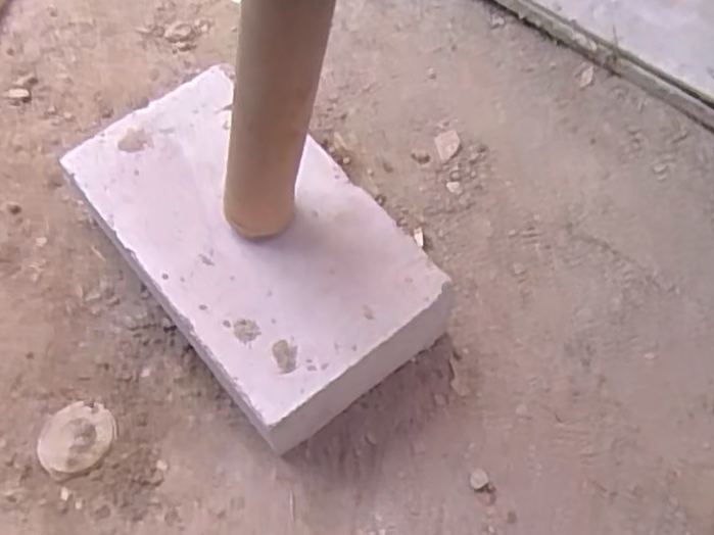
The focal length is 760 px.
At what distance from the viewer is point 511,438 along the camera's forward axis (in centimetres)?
68.5

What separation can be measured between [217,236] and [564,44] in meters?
0.448

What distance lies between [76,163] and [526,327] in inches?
17.71

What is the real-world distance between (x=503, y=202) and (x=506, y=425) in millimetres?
235

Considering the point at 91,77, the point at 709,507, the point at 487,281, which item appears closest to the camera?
the point at 709,507

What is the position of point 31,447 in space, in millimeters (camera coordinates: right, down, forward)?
(-288, 159, 674)

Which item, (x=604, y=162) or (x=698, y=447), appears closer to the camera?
(x=698, y=447)

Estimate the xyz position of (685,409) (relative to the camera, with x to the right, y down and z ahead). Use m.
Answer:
(0.300, 0.130, 0.696)

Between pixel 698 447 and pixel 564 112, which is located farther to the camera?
pixel 564 112

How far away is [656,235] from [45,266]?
61.7 cm

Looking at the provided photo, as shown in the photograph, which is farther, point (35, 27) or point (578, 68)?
point (35, 27)

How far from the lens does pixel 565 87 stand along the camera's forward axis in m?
0.828

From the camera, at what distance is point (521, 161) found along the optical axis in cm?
80.8

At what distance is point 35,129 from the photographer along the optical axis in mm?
853

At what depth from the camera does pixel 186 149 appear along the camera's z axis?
0.718 metres

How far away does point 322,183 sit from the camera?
0.690 meters

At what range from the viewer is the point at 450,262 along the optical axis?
30.16 inches

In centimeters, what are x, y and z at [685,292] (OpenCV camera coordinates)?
(32.4, 2.5, 75.2)

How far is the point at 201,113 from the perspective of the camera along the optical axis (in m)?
0.739

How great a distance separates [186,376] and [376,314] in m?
0.200

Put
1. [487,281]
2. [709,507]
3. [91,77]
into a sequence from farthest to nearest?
[91,77]
[487,281]
[709,507]

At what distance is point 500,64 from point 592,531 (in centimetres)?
49.7

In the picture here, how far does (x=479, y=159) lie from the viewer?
81.4cm
